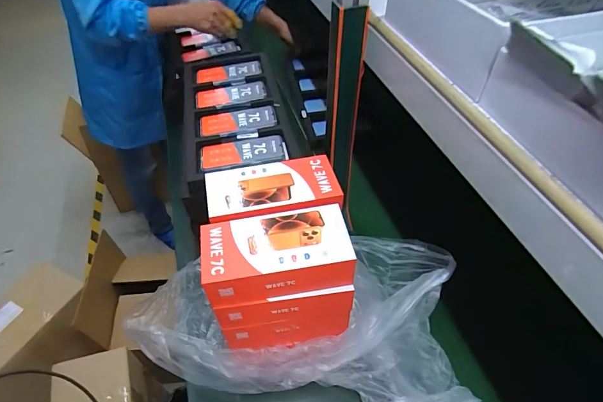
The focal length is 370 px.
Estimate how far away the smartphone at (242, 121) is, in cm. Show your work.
Opposite edges: (198, 130), (277, 117)
Real span across the line of sight: about 17.6 cm
Span in the image = sqrt((277 - 198)^2 + (130 - 117)^2) = 80 px
Depth = focal length * real span / span in the image = 370 * 17.6 / 80 = 81.4 cm
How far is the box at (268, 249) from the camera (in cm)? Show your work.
Opposite edges: (200, 268), (352, 241)
Real span across the line of sight: about 19.5 cm
Span in the image = sqrt((352 - 200)^2 + (268 - 241)^2) = 154 px
Depth = focal length * real span / span in the image = 370 * 19.5 / 154 = 46.9 cm
